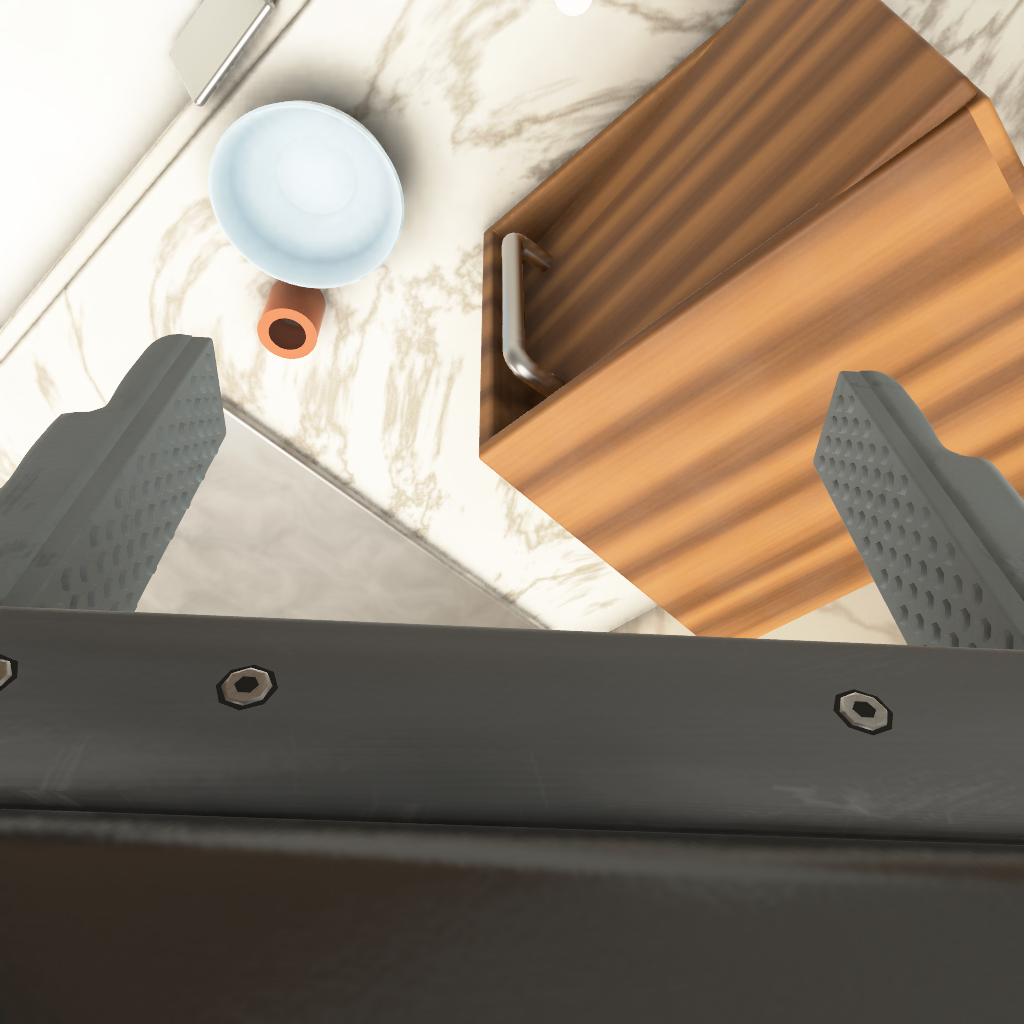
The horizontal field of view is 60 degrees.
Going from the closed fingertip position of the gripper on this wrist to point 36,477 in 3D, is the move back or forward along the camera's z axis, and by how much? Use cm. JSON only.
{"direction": "back", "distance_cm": 4.7}

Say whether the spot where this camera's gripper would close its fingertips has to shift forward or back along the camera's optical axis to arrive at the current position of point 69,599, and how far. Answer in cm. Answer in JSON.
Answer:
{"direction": "back", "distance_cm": 5.7}

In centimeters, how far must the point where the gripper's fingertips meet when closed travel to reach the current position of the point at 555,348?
43.2

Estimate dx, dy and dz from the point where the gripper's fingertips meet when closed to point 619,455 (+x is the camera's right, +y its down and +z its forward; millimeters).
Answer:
(60, -12, 349)

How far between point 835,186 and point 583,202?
0.928ft

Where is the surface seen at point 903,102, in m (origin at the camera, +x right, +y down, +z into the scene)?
(0.177, -0.185, 0.400)

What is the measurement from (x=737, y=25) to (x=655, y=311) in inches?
9.37

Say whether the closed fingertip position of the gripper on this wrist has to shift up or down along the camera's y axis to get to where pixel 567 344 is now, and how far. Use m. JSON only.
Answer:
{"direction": "up", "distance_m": 0.088}

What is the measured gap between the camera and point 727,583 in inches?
23.25

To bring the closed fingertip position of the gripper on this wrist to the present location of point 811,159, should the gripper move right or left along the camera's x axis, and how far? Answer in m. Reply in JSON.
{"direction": "right", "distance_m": 0.147}

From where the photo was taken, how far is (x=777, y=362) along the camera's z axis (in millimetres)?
468

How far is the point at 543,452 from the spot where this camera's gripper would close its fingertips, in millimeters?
347

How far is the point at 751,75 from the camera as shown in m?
0.536

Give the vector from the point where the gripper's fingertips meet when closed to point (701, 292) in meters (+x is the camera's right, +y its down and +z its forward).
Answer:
(0.093, -0.090, 0.282)

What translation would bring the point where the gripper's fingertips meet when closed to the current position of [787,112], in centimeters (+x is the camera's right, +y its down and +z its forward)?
(14.7, -19.7, 31.8)

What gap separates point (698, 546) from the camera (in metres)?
0.565

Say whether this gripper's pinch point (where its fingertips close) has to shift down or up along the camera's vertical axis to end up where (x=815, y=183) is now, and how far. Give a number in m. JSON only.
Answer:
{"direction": "up", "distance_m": 0.139}

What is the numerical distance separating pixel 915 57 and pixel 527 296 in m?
0.318

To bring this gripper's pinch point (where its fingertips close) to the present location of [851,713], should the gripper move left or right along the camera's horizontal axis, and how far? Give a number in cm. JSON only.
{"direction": "right", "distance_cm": 2.5}

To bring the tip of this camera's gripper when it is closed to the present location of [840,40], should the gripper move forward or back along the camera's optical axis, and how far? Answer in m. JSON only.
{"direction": "forward", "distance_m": 0.307}
